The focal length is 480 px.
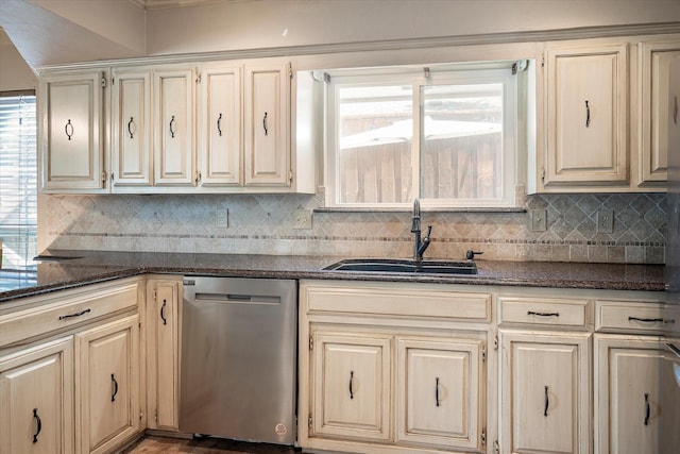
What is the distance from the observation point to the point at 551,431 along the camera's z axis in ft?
6.63

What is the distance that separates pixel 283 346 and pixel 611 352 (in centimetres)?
139

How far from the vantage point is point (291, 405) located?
2244 mm

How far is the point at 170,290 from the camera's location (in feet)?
7.90

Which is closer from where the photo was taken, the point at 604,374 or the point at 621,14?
the point at 604,374

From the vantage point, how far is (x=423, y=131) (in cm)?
287

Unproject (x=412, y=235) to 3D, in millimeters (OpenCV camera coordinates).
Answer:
(424, 49, 2811)

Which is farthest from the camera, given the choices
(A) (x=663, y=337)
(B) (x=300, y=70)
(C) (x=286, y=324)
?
(B) (x=300, y=70)

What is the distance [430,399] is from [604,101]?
162cm

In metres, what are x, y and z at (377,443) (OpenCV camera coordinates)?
(0.17, 0.99, 2.20)

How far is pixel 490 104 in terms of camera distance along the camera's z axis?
9.16 feet

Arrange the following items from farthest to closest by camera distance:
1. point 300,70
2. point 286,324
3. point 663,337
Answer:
point 300,70
point 286,324
point 663,337

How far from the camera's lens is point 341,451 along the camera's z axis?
2240mm

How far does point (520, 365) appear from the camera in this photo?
80.4 inches

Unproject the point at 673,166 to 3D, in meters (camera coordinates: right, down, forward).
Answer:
(1.25, -0.23, 1.81)

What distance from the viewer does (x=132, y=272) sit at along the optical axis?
2.33 metres

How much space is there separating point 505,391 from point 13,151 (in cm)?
342

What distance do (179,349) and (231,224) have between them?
0.90 m

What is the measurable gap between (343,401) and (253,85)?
171cm

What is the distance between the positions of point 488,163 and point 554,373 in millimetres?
1254

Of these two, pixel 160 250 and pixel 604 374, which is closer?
pixel 604 374

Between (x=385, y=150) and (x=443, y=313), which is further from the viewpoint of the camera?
(x=385, y=150)

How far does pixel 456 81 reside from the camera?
110 inches
